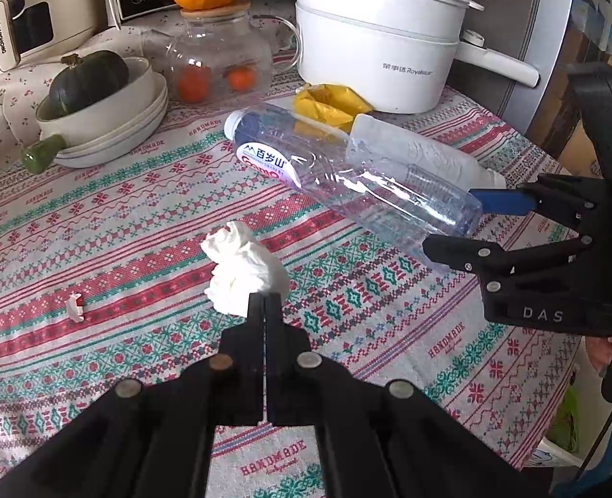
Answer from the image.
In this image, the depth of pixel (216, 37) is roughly 27 centimeters.
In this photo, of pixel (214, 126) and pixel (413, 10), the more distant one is pixel (214, 126).
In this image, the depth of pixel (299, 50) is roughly 31 centimeters.
